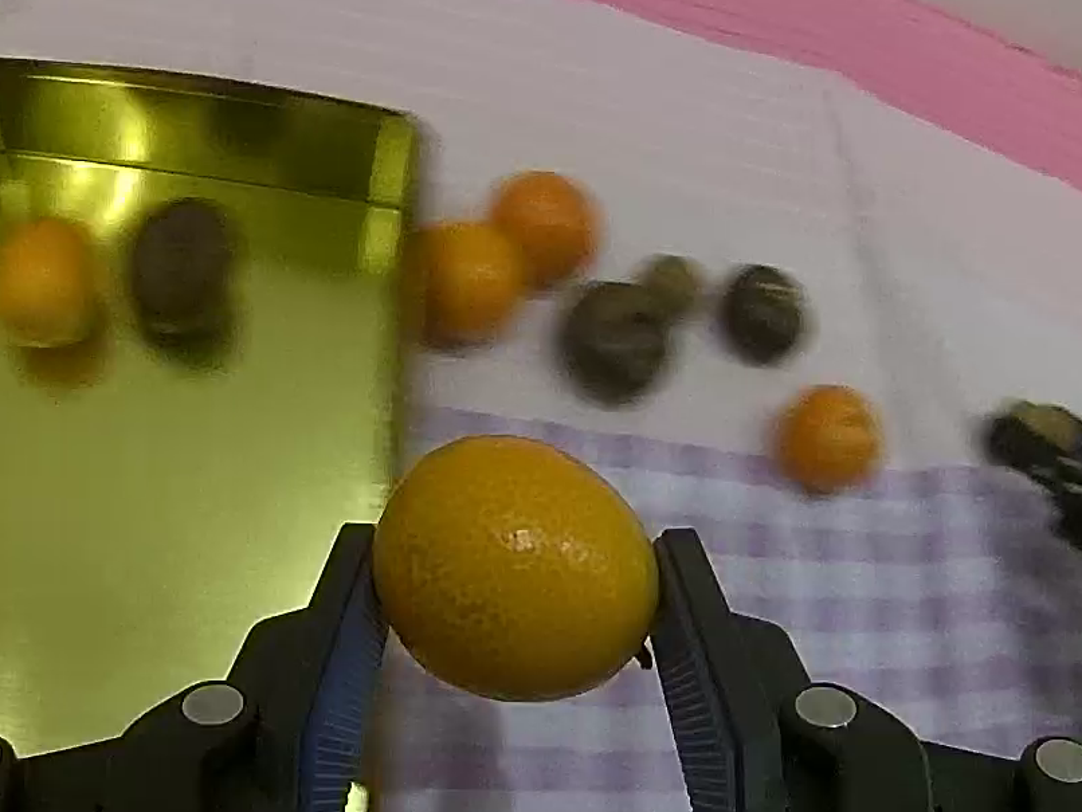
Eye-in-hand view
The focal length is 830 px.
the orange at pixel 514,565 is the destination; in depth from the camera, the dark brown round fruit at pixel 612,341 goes closer
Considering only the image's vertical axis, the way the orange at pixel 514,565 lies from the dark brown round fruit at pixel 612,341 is down.
